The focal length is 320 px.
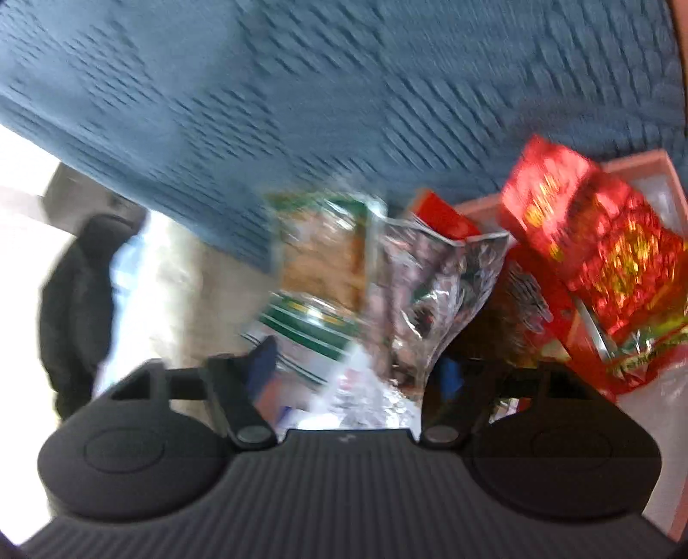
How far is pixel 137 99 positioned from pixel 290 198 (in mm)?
126

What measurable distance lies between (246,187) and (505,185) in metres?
0.168

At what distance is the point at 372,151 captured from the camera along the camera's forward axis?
0.165 meters

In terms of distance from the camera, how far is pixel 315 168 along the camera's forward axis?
187mm

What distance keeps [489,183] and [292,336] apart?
0.588 feet

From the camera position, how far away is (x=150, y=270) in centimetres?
28.6

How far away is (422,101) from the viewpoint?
0.128 meters

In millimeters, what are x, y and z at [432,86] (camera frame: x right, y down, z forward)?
(36, -79, 119)

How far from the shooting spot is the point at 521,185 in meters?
0.144

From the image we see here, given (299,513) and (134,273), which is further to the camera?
(134,273)

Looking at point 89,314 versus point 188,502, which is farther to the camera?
point 89,314

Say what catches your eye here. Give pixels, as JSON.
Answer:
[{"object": "shrimp-flavour pack", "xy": [430, 293]}]

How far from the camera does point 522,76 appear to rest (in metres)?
0.100

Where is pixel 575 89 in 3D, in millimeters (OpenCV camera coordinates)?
(96, -76, 94)

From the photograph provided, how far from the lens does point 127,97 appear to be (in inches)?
5.35

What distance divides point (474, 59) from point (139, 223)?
2.512ft

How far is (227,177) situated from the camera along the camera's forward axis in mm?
203

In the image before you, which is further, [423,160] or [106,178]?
[106,178]
